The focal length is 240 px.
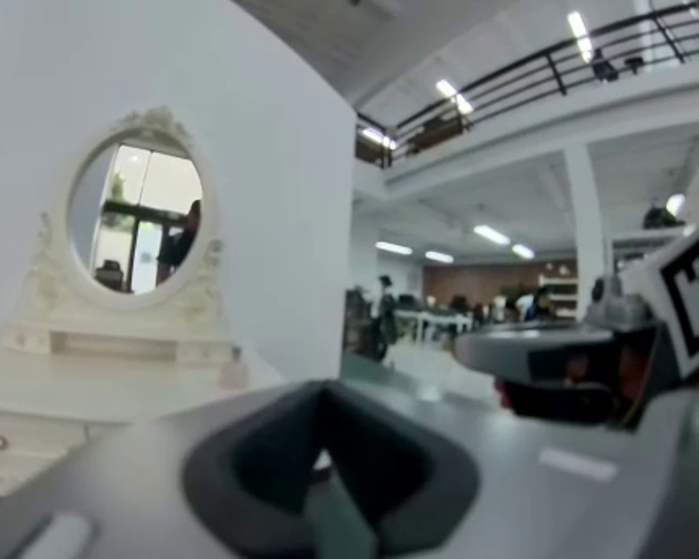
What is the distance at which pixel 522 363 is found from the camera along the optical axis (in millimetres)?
127

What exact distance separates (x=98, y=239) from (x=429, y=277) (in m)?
6.160

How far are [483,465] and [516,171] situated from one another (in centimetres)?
314.3

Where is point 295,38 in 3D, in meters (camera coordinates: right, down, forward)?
(-0.830, -4.197, 3.058)

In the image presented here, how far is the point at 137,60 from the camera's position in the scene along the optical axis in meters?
0.527

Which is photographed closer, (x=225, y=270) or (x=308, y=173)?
(x=225, y=270)

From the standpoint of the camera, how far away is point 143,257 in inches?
25.60

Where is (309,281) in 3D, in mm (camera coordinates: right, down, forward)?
(-170, 12, 1042)

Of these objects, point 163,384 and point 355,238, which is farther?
point 355,238

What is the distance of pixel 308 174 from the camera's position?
40.39 inches

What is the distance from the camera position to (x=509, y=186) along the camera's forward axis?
9.827ft

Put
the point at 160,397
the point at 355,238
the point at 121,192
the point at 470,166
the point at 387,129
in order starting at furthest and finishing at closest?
the point at 355,238, the point at 387,129, the point at 470,166, the point at 121,192, the point at 160,397

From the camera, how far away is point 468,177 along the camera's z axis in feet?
8.727

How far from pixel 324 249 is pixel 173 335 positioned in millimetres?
695

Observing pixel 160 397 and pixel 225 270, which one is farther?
pixel 225 270

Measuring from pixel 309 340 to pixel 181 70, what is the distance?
1.274 meters

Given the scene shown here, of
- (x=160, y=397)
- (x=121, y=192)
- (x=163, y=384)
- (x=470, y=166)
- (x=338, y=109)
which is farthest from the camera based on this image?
(x=470, y=166)

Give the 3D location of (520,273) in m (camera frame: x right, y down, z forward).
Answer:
(4.500, -0.089, 5.878)

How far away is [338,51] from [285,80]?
405.2 centimetres

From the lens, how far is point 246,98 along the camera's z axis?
82.7cm

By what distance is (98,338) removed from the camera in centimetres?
48.9

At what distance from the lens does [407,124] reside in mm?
3612

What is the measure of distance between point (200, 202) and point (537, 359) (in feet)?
3.004
